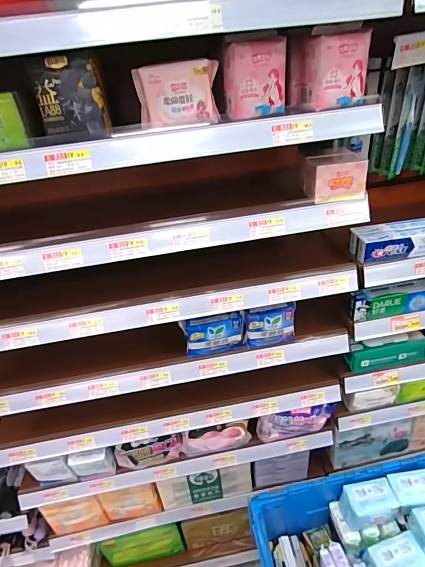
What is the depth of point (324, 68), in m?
0.513
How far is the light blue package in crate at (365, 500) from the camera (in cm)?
84.1
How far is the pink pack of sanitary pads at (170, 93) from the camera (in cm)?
51.0
